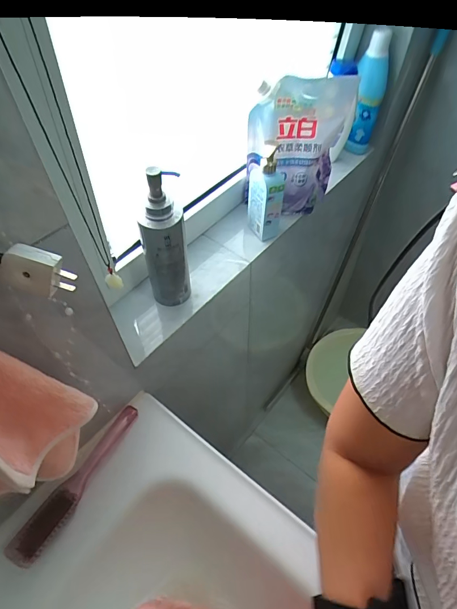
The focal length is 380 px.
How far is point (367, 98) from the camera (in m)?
0.859
